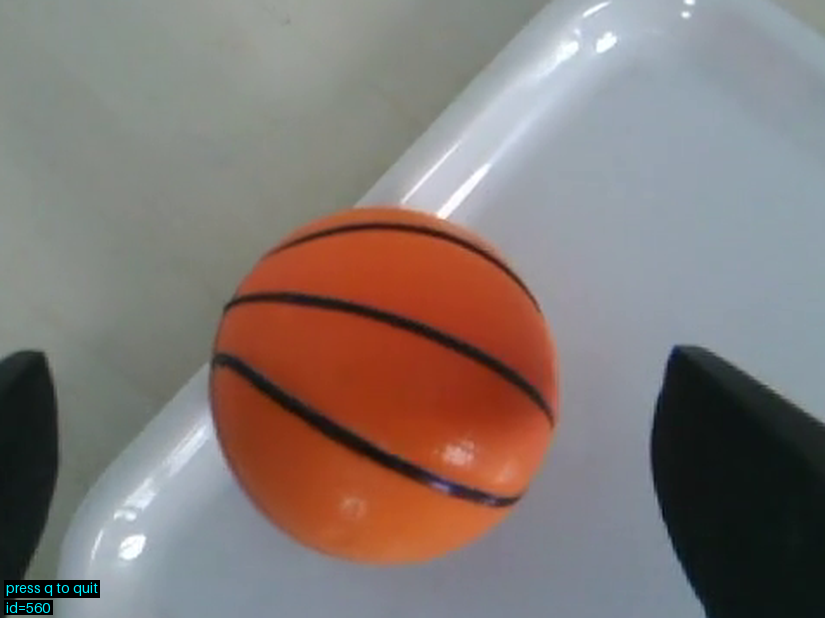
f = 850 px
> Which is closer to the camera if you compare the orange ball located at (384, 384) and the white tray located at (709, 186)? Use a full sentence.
In this photo, of the orange ball located at (384, 384) and the white tray located at (709, 186), the one closer to the camera is the orange ball.
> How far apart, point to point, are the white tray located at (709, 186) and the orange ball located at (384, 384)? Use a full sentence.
A string stretched from the white tray located at (709, 186) to the orange ball located at (384, 384) would measure 10.3 centimeters.
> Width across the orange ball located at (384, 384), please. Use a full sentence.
Width-wise, the orange ball located at (384, 384) comes in at 5.4 centimeters.
